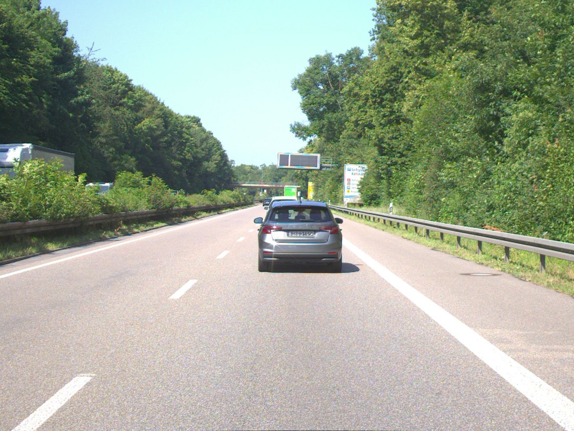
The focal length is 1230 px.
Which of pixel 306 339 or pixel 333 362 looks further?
pixel 306 339

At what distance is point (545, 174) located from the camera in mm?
35956

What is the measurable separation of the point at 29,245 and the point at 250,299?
13.7 meters

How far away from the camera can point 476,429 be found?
7.98 m

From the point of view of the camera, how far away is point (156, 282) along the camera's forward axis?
21.2 meters

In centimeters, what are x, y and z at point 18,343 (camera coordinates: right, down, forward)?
(-271, 128, 1243)

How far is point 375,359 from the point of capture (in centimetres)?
1145

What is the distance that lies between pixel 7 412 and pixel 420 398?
3044 mm

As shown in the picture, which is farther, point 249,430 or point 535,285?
point 535,285

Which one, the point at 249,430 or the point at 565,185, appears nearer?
the point at 249,430

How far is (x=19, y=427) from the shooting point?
8.10 m

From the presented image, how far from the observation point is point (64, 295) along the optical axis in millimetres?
18431

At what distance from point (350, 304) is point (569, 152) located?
16986mm

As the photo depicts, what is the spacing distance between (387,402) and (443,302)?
871 centimetres

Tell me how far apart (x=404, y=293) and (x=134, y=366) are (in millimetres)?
8956

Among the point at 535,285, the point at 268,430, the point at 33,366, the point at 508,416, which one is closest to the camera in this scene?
the point at 268,430

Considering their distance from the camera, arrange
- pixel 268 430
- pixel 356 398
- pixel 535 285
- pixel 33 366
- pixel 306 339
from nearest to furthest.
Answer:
pixel 268 430 → pixel 356 398 → pixel 33 366 → pixel 306 339 → pixel 535 285

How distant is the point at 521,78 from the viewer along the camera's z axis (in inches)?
1620

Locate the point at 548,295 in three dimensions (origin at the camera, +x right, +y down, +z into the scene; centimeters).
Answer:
(407, 123, 1910)

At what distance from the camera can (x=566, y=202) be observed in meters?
30.8

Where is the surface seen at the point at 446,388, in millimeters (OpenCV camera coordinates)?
(1267, 1369, 9788)

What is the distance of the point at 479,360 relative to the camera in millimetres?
11492

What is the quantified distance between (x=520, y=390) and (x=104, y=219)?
3482cm
